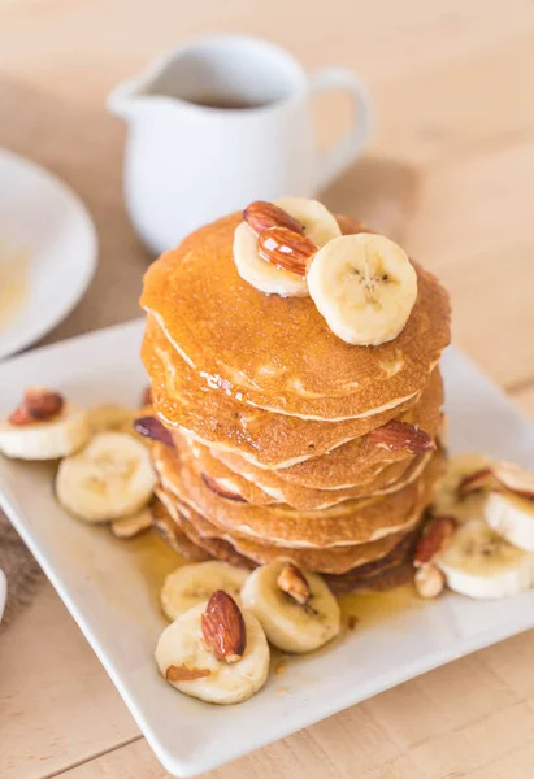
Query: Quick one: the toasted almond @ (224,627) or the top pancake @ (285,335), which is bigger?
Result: The top pancake.
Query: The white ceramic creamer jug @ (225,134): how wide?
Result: 2.6 in.
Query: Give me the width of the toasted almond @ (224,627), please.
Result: 0.5 in.
